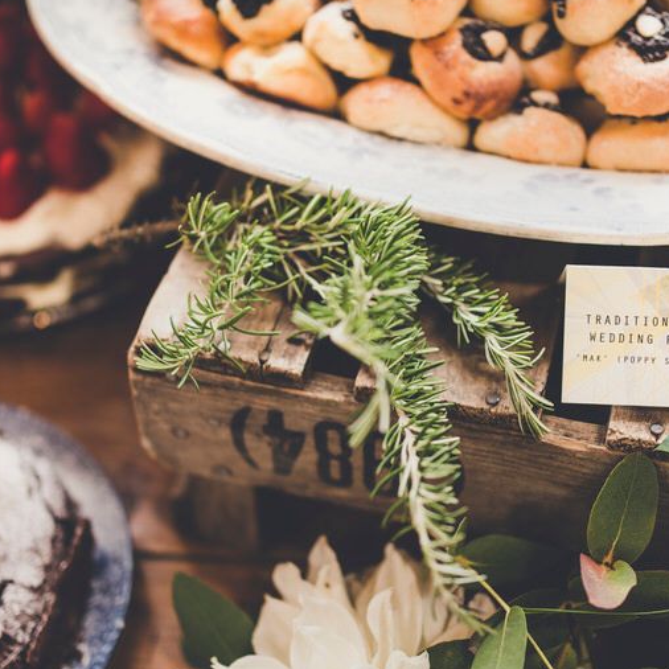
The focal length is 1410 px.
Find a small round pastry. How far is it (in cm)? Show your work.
Location: (401, 113)
Opposite edges: (344, 94), (468, 135)
Apparent span = √((468 - 344)² + (135 - 94)²) = 131 px
Physical span ≈ 5.8 cm
Distance from the camera = focal length · physical span / apparent span = 1410 · 5.8 / 131 = 62.4 cm
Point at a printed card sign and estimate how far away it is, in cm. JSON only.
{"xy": [664, 337], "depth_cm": 56.9}
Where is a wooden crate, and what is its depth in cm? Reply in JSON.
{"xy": [587, 442], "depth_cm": 57.3}
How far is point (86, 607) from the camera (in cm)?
62.9
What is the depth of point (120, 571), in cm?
64.1
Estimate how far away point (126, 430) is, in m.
0.755
